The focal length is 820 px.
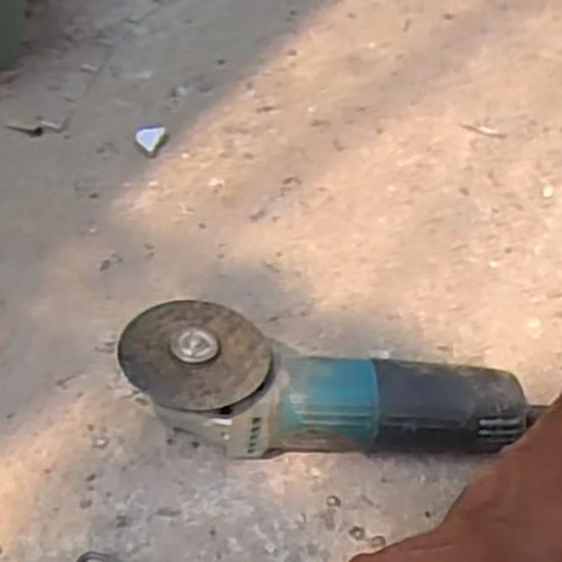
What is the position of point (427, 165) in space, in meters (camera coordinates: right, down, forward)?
(0.134, -0.104, 0.820)

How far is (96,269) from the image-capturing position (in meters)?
0.683

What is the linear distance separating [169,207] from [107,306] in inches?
5.15

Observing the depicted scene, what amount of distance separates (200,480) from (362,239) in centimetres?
28.1

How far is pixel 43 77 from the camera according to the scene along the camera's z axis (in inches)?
34.95

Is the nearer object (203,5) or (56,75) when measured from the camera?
(56,75)

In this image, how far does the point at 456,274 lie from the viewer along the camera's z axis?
71.9cm

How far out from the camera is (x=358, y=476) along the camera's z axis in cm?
56.9

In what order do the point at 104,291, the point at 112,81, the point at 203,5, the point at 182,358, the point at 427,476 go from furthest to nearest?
1. the point at 203,5
2. the point at 112,81
3. the point at 104,291
4. the point at 427,476
5. the point at 182,358

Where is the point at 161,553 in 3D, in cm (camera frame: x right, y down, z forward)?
(-7.7, 17.7, 50.8)

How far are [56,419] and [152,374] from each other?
4.80 inches

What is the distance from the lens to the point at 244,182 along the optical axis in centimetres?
78.6

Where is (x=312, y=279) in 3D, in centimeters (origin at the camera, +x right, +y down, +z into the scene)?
(2.4, 0.1, 69.7)

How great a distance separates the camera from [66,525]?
0.511m

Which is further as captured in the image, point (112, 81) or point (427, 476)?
point (112, 81)

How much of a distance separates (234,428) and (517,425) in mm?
186

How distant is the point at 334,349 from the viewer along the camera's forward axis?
25.50 inches

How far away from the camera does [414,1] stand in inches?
41.34

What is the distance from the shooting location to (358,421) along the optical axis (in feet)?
1.757

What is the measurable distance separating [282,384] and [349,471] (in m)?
0.089

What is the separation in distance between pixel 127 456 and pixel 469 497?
0.291 metres

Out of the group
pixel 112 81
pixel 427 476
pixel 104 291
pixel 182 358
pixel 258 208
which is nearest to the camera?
pixel 182 358

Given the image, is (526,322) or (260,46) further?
(260,46)
